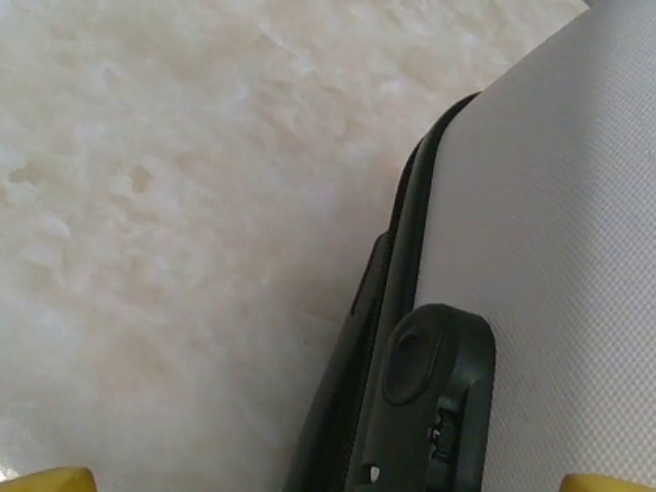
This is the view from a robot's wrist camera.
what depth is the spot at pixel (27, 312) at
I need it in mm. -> Approx. 246mm
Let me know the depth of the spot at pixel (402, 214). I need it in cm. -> Approx. 18.5cm
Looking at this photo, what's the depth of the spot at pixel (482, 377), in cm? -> Approx. 12.2cm
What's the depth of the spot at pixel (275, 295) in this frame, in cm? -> Approx. 29.4cm
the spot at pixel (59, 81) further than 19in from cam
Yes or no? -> No
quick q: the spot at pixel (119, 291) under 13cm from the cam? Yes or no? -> No
